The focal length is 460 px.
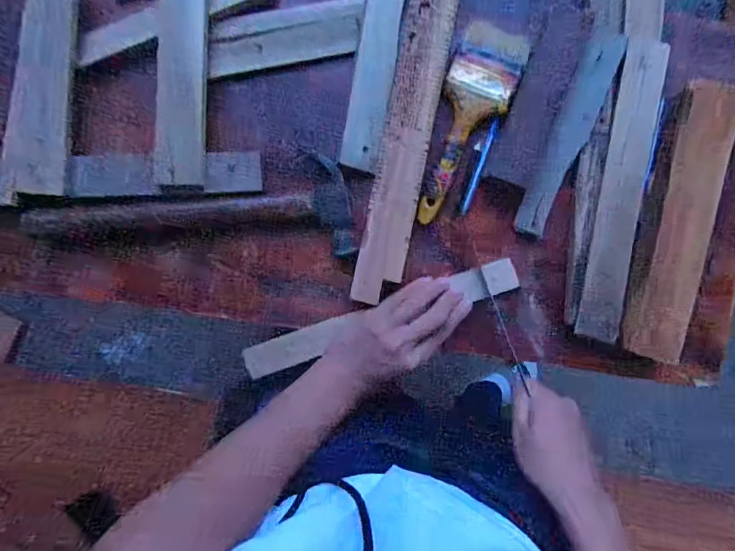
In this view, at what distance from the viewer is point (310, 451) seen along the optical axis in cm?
40.1

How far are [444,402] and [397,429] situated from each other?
0.173ft

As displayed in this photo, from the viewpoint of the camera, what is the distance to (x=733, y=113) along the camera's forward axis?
1.322 feet

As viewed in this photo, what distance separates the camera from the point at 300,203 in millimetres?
474

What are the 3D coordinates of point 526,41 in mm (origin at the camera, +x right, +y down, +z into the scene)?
(157, -232, 436)

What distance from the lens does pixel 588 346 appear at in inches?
17.76

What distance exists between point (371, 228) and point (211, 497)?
25.3cm

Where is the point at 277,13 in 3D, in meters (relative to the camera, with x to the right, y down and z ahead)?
(-0.086, -0.256, 0.461)

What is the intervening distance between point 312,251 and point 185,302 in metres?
0.129

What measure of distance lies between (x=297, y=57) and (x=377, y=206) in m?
0.165

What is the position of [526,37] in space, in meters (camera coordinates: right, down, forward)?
(0.157, -0.236, 0.436)

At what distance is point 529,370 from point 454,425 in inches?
3.78

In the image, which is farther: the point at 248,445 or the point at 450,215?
the point at 450,215

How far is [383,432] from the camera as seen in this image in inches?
16.85

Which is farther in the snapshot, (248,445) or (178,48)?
(178,48)

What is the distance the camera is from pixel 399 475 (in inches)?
14.04

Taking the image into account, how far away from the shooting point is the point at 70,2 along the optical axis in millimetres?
456

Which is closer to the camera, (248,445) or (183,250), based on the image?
(248,445)

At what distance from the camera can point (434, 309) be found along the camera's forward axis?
46.4 cm

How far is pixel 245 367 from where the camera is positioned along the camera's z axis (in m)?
0.485

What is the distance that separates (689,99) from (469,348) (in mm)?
329
